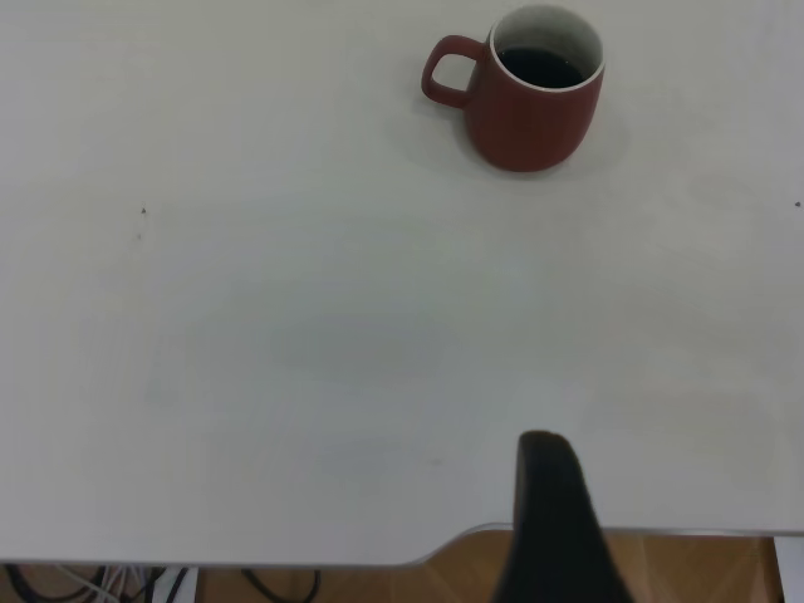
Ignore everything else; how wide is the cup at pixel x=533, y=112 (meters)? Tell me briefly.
Side to side, the width of the cup at pixel x=533, y=112 is about 0.113 m.

